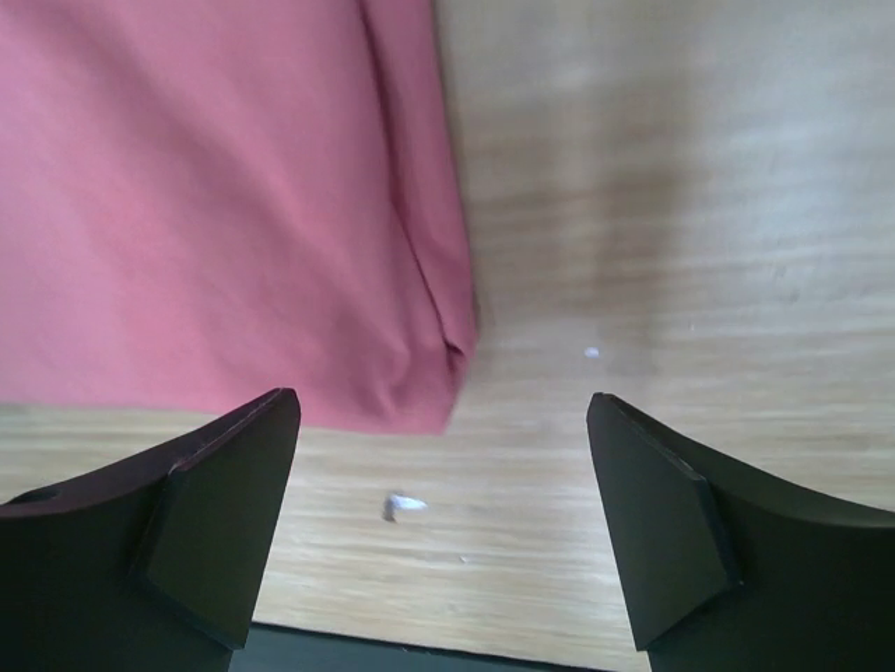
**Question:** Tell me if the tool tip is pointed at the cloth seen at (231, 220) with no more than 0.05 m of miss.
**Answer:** No.

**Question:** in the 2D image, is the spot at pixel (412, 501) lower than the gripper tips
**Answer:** Yes.

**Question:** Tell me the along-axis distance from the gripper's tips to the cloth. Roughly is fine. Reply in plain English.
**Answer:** 0.06 m forward.

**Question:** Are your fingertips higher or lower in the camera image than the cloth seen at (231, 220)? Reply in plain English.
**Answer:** The fingertips are lower in the camera image.

